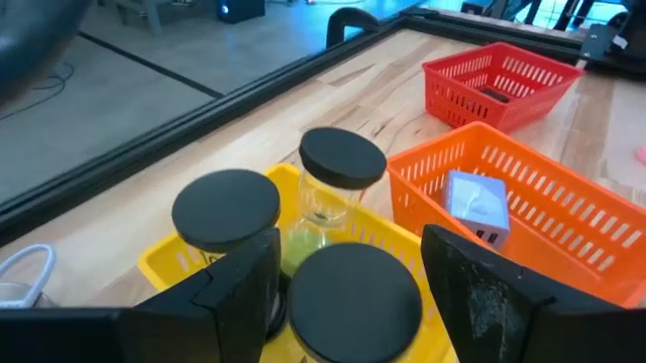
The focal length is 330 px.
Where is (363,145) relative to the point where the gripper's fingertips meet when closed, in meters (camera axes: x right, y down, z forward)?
(0.010, -0.040, 0.064)

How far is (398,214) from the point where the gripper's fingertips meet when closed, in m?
0.145

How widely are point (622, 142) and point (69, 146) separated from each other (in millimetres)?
2309

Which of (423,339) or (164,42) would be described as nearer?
(423,339)

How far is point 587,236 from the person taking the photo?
0.228 metres

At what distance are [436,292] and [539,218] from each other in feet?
0.685

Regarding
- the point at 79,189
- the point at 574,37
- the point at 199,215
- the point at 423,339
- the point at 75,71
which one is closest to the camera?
the point at 199,215

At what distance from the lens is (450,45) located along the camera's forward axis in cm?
58.4

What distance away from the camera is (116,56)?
2.764 m

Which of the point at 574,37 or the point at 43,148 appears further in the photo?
the point at 43,148

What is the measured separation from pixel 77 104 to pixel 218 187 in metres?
2.648

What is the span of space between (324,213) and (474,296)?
0.337 ft

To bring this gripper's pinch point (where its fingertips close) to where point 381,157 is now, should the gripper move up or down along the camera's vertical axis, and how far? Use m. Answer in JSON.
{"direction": "up", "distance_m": 0.033}

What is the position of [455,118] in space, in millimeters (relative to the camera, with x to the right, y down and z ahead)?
(147, -75, 368)

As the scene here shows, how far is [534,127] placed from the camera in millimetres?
384

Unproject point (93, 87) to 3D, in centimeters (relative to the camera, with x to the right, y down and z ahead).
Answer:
(-169.0, -71.2, 235.7)

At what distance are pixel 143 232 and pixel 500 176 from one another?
0.295 metres

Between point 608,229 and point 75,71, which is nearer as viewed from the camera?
point 608,229

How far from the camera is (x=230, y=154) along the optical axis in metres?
0.335

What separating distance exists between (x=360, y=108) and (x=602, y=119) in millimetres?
299

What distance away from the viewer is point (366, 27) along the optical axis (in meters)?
0.578

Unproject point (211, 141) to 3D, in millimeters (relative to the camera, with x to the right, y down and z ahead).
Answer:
(-122, -46, 351)

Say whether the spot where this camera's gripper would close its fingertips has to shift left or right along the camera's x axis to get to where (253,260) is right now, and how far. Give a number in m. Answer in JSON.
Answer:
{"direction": "left", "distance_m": 0.027}

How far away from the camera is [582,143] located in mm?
360

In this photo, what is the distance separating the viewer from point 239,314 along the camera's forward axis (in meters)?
0.068

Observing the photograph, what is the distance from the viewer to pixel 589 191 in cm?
22.2

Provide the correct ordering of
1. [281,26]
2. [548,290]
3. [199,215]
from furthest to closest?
1. [281,26]
2. [199,215]
3. [548,290]
